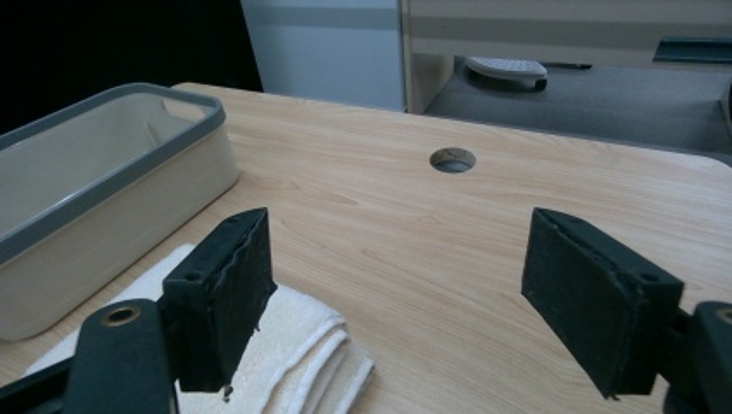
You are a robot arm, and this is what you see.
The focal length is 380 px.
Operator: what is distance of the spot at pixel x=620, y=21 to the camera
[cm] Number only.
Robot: 107.9
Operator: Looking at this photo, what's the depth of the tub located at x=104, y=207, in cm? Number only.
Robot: 29.5
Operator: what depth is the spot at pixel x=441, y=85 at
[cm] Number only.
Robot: 182.9
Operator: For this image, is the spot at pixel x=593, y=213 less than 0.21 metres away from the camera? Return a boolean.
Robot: false
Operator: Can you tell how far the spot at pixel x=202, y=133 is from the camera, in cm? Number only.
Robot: 35.1
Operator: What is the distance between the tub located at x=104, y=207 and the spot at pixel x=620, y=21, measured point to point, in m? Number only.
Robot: 1.346
